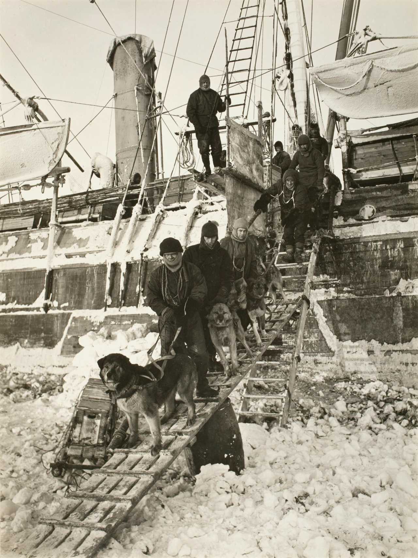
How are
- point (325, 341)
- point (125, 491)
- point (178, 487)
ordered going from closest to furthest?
point (125, 491), point (178, 487), point (325, 341)

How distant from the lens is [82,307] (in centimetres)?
1132

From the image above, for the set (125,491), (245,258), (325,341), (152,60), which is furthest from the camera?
(152,60)

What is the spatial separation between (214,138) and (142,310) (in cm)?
400

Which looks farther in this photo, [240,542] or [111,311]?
[111,311]

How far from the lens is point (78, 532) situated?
2957 mm

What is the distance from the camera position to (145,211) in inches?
518

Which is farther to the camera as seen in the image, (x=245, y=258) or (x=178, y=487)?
(x=245, y=258)

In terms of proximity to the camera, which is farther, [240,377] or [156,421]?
[240,377]

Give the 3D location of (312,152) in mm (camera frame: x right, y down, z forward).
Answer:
(1996, -2444, 8938)

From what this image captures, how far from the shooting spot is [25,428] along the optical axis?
22.4 feet

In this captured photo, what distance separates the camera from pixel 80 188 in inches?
627

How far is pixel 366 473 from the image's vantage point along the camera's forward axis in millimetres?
4855

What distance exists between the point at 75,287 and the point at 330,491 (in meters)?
8.69

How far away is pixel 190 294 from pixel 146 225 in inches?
292

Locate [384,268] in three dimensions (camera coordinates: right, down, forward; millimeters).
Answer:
(3363, -203, 8852)

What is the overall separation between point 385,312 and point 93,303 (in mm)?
6632

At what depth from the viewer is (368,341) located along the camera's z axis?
8570mm

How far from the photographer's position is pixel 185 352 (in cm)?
452

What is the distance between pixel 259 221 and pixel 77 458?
6.55m

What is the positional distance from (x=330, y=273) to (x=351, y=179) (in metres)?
3.13

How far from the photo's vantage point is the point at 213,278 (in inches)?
213

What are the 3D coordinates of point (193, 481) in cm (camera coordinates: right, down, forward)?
(-16, 203, 463)
